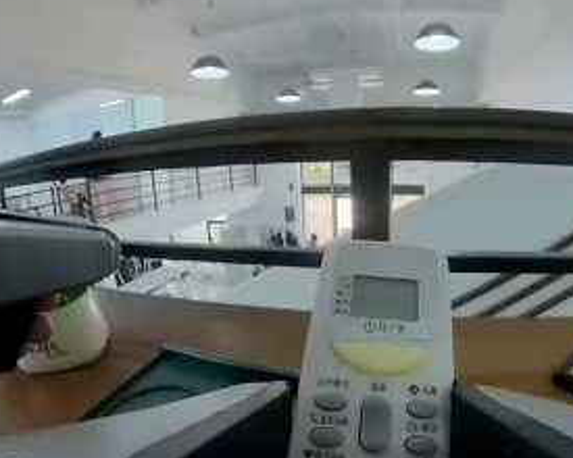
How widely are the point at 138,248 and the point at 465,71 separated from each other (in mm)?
7124

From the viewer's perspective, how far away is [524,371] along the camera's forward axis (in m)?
0.254

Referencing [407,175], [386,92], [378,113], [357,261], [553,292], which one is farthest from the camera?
[407,175]

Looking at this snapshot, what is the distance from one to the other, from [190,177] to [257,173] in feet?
7.594

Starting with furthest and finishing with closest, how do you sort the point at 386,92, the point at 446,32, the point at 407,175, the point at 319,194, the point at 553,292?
the point at 319,194 → the point at 407,175 → the point at 386,92 → the point at 446,32 → the point at 553,292

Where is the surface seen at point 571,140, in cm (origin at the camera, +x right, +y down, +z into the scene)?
(38.3, -12.8, 31.2)

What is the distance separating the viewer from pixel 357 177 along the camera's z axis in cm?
46.2

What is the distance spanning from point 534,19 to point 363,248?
4707mm

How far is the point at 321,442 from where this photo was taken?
0.289 ft

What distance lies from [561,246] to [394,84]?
5603 mm

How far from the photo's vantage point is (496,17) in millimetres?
3917

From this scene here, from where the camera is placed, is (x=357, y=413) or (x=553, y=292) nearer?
(x=357, y=413)

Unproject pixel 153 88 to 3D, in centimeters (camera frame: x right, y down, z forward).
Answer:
(-260.9, -261.5, 580.9)

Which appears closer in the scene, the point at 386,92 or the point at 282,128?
the point at 282,128

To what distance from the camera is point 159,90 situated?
593.8cm

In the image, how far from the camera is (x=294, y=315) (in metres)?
0.473

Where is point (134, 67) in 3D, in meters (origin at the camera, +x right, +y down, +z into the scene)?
(-2.801, -2.802, 5.307)

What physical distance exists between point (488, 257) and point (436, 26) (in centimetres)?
378.5

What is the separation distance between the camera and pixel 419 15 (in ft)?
14.633

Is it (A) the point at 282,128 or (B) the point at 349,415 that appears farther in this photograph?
(A) the point at 282,128

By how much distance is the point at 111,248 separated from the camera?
15.0cm

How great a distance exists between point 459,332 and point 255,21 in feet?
20.905

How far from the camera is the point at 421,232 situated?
1.835 metres
